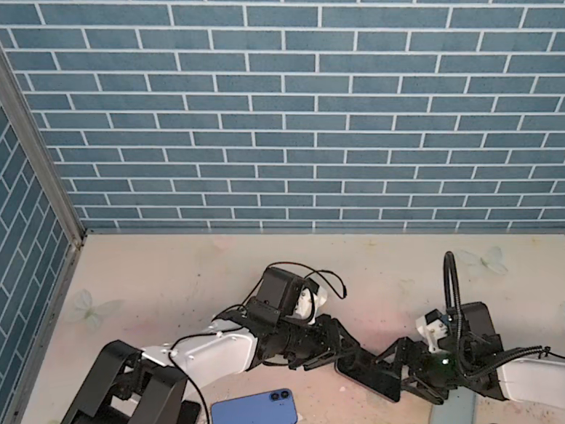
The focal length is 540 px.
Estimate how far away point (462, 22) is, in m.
0.90
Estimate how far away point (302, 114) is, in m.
1.03
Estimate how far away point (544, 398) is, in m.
0.64
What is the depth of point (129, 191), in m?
1.19
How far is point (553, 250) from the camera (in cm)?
122.3
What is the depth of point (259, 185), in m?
1.17
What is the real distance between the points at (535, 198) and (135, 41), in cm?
88.0
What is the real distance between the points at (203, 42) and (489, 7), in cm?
48.6
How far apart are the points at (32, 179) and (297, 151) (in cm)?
54.9
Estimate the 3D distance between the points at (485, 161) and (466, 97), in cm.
16.3
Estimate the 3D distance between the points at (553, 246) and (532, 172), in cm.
18.9
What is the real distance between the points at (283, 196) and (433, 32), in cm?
45.6
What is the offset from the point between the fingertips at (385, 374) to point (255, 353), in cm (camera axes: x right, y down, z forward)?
-20.8, -7.2, -25.1
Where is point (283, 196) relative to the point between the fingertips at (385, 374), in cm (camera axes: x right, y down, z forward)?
-19.5, -35.5, 23.2
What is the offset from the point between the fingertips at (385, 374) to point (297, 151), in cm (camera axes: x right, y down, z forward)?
-16.3, -43.3, 13.8
